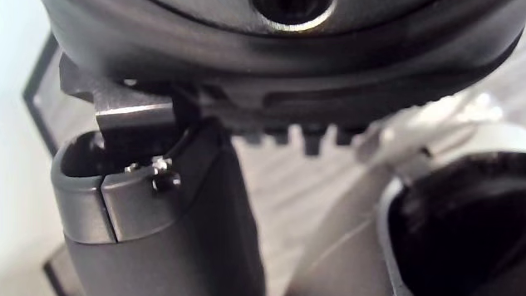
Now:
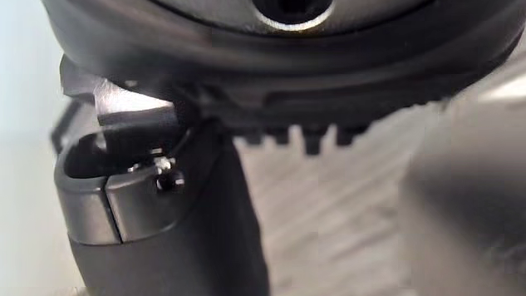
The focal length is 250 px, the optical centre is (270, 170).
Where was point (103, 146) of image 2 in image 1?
on the gripper
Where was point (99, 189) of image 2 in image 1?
on the gripper
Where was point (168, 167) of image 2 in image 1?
moved
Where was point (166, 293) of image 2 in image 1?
moved
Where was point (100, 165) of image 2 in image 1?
on the gripper
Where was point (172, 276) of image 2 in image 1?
moved
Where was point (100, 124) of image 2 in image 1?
on the gripper
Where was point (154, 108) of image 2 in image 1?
moved
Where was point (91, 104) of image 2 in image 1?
on the gripper
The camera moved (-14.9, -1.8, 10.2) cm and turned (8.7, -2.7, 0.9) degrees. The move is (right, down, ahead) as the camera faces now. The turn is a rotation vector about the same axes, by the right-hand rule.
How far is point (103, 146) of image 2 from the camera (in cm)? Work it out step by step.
Same point in image 1: it moves with the camera, so can't triangulate
Depth by eye ≈ 6.0 cm
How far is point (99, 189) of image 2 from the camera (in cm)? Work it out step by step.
Same point in image 1: it moves with the camera, so can't triangulate
Depth by eye ≈ 5.2 cm
